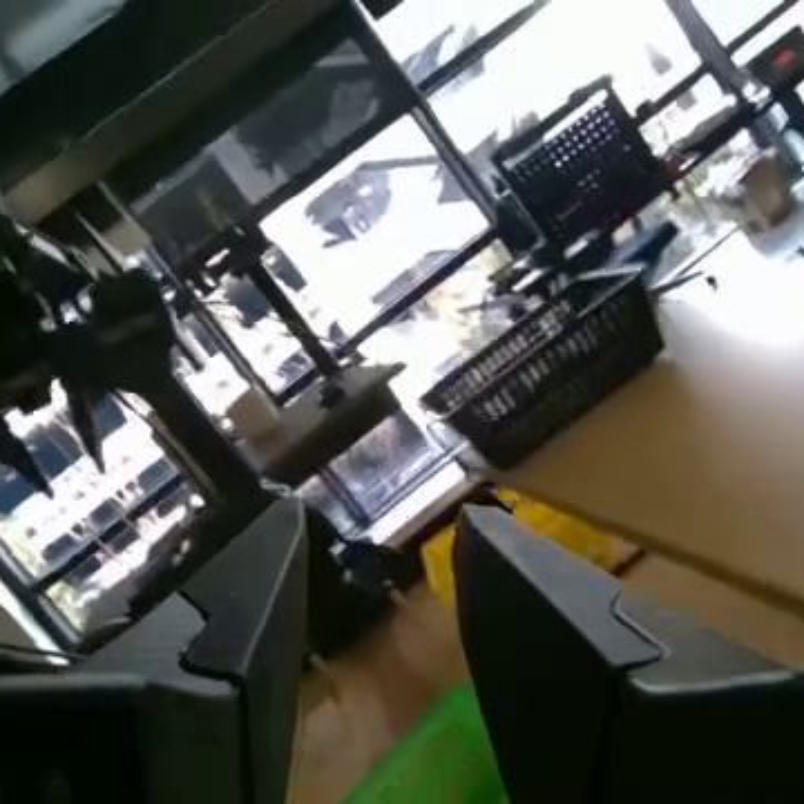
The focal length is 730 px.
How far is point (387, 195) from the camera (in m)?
3.309
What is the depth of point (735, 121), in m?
2.104
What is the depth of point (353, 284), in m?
3.360
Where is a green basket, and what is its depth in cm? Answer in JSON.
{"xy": [438, 769], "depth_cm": 44.1}
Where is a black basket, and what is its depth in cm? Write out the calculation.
Location: (586, 342)
Edge pixels: (461, 435), (647, 296)
Span in pixels = sqrt((647 - 461)^2 + (435 - 296)^2) = 232 px
Real span ≈ 14.7 cm
Depth = focal length * real span / span in pixels = 730 * 14.7 / 232 = 46.3 cm
